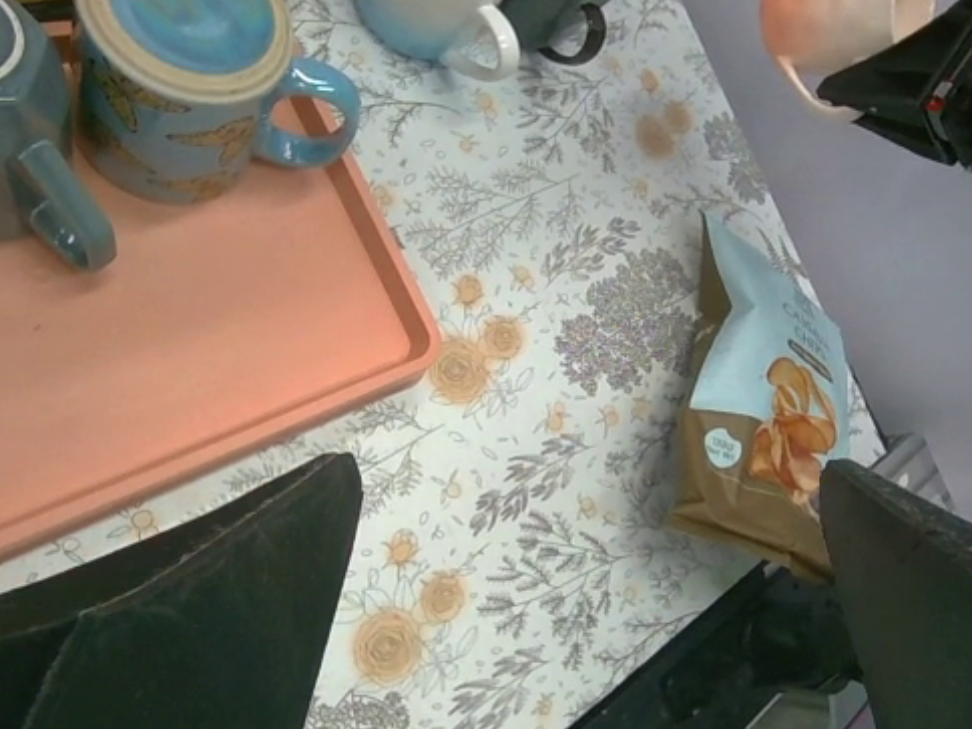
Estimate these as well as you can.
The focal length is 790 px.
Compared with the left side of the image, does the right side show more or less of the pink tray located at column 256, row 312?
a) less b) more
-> a
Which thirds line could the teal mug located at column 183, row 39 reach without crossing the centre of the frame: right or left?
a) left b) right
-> a
